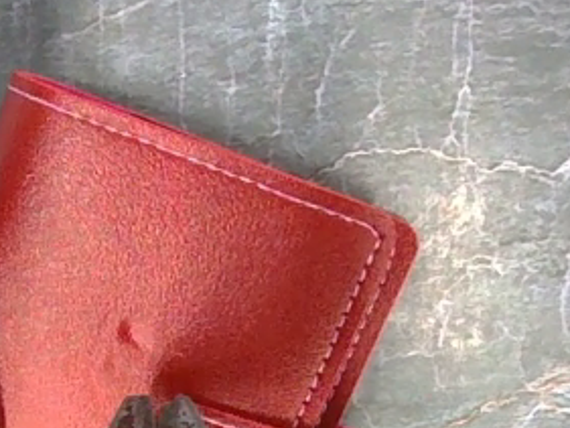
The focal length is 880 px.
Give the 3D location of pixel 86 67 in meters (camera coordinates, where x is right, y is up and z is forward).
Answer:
(-0.037, 0.027, 0.164)

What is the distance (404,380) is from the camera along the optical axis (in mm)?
169

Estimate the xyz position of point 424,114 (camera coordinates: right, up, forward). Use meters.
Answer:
(0.024, 0.017, 0.164)

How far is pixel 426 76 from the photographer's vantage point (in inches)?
6.41

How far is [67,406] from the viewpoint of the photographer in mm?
156

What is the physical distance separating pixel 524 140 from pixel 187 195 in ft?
0.198

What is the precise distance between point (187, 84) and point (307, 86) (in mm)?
22

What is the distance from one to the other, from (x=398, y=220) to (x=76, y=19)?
0.227 ft

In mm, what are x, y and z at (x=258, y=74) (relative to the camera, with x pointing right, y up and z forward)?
(-5, 25, 163)

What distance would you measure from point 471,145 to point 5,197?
0.084 metres

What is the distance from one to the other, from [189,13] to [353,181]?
0.043 meters

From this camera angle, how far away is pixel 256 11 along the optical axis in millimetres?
162

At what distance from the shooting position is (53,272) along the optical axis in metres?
0.155

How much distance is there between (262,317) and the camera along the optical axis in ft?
0.508

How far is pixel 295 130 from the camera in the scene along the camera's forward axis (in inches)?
6.47

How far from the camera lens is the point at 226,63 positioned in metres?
0.163

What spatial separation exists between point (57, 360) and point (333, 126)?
66mm

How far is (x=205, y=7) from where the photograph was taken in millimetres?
162
